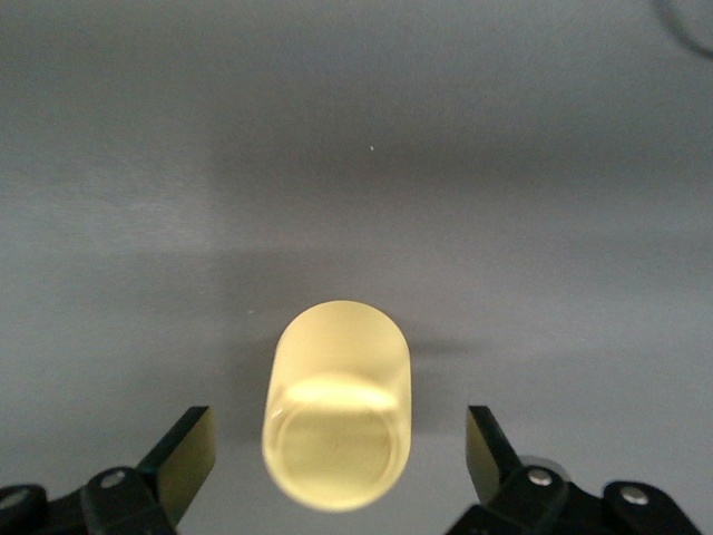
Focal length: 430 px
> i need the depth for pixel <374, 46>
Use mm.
~219 mm
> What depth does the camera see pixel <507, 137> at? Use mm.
~226 mm
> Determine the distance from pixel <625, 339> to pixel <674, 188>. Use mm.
~87 mm
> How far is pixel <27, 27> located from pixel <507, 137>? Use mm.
~250 mm
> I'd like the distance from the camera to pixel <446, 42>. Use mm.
~219 mm
